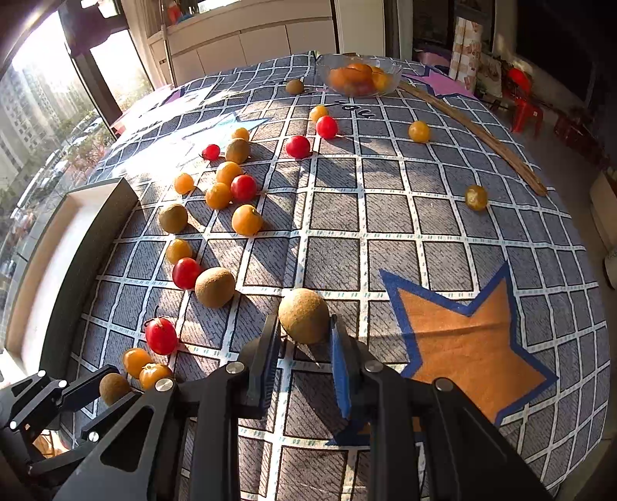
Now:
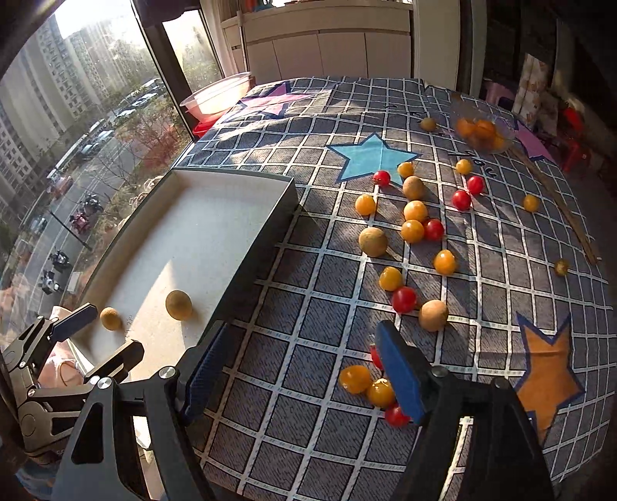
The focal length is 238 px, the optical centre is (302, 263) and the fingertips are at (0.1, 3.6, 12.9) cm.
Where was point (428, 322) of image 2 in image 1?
[202, 297]
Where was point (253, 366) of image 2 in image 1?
[89, 352]
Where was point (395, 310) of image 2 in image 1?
[180, 286]
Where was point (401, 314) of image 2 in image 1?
[190, 291]
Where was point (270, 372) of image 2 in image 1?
[96, 357]
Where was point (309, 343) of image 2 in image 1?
[117, 328]
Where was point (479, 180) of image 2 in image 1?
[332, 121]
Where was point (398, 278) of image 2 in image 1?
[183, 250]
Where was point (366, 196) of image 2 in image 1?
[184, 174]
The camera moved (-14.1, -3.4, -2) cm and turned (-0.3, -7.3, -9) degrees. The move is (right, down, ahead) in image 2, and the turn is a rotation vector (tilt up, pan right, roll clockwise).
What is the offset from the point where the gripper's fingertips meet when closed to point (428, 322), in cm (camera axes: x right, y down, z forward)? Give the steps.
Same point in image 1: (202, 297)
Lens distortion: too large to triangulate
Estimated depth ≈ 15.8 cm
Right of the camera ≈ 9.6 cm
Down from the camera ≈ 4.5 cm
From the fingertips = (right, down, depth) - fingertips = (9.6, 4.5, 15.8) - (0.1, 3.6, 12.9) = (9.5, 0.9, 2.9) cm
If I closed now, would that point be between the fingertips? no
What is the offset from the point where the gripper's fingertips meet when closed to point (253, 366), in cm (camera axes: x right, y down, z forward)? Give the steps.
Same point in image 1: (89, 352)
Lens distortion: too large to triangulate
Estimated depth ≈ 17.8 cm
Right of the camera ≈ -4.0 cm
Down from the camera ≈ 8.4 cm
From the fingertips = (right, down, depth) - fingertips = (-4.0, 8.4, 17.8) - (0.1, 3.6, 12.9) = (-4.1, 4.8, 4.9) cm
If I closed now, would that point be between the fingertips? no
